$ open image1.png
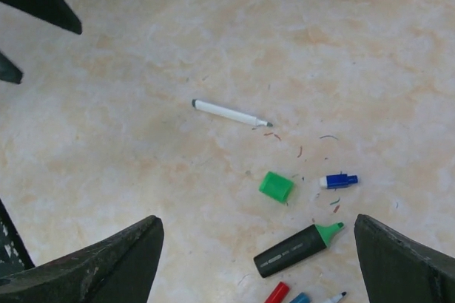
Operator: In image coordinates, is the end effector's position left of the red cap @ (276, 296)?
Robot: Yes
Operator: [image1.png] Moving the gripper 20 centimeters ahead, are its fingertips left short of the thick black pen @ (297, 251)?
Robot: No
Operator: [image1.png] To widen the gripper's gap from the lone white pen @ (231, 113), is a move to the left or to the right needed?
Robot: Right
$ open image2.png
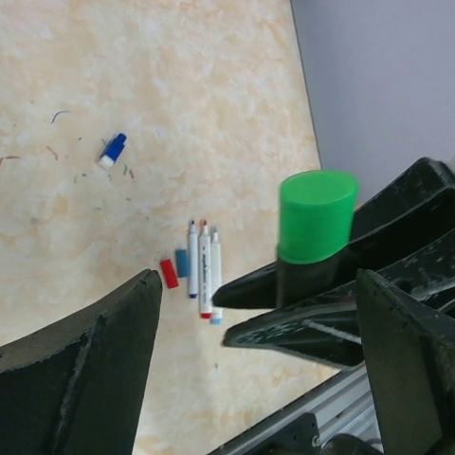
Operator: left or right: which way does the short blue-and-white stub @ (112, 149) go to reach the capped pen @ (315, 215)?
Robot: Right
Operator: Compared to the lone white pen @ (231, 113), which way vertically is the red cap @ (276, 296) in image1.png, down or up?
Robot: Down
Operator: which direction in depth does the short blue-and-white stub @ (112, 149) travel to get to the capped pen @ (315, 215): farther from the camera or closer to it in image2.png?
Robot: Closer
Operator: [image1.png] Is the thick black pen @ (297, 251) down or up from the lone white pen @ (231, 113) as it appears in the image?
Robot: Down
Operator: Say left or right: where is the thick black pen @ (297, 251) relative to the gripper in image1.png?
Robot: Right
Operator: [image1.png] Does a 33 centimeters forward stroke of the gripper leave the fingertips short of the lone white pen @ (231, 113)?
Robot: No
